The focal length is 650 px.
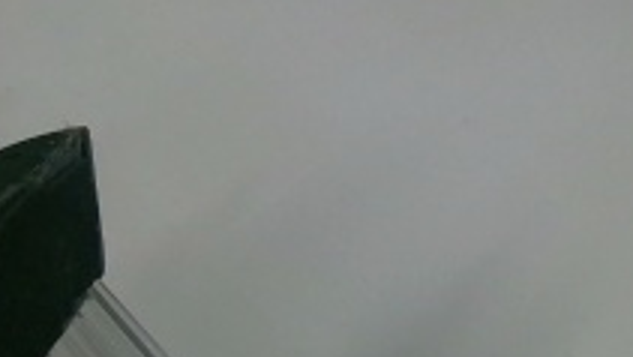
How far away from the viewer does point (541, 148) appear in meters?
0.263

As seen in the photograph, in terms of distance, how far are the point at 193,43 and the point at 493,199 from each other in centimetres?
15.0

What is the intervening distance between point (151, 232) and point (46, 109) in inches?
3.10

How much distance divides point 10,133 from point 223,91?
0.085m

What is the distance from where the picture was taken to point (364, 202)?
0.806 feet

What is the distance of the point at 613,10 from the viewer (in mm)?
319

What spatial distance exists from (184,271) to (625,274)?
15.4 cm

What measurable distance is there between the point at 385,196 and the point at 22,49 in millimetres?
176

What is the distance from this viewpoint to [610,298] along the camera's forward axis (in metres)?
0.224

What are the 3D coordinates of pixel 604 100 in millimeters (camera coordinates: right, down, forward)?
(128, -35, 279)

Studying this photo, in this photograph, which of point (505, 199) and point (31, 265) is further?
point (505, 199)

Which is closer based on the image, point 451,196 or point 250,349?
point 250,349

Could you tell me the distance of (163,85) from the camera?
280 millimetres

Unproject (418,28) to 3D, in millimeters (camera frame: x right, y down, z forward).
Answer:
(49, -73, 306)

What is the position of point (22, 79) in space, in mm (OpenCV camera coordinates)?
(-125, -43, 281)

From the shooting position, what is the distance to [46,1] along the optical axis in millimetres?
313

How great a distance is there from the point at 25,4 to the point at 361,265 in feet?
0.686

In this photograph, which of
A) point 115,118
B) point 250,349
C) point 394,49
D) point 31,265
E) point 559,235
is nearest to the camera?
point 31,265

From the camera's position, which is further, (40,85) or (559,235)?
(40,85)

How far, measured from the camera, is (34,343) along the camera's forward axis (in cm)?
7.5

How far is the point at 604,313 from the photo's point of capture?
0.220 m

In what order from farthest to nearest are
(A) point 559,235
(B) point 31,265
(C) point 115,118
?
(C) point 115,118
(A) point 559,235
(B) point 31,265

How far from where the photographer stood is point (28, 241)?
2.84 inches
